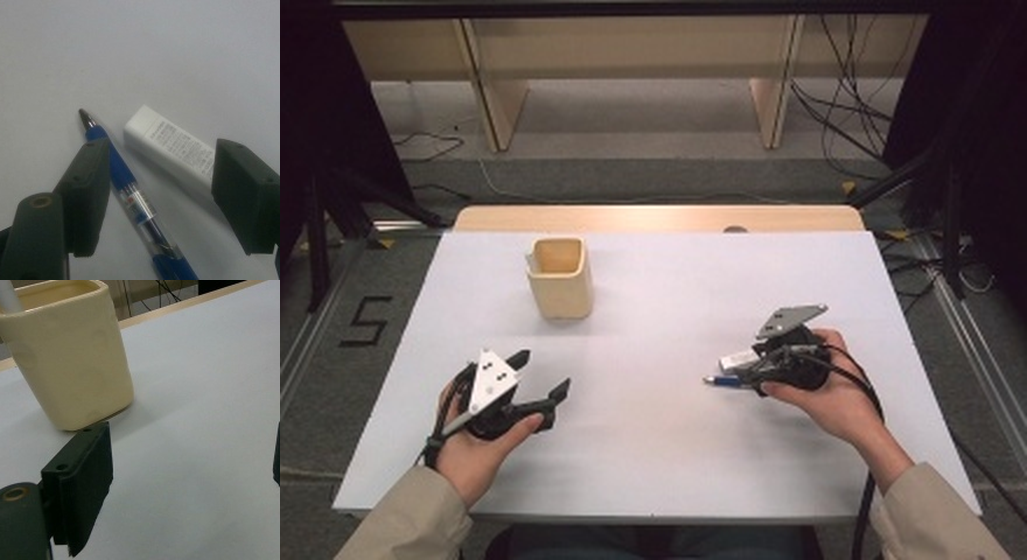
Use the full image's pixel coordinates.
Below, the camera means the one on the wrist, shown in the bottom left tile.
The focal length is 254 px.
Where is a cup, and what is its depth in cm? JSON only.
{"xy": [65, 356], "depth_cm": 18.6}
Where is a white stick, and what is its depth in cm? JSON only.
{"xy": [4, 295], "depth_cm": 15.6}
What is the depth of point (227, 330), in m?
0.374
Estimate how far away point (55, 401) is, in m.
0.207
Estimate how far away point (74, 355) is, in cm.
18.9
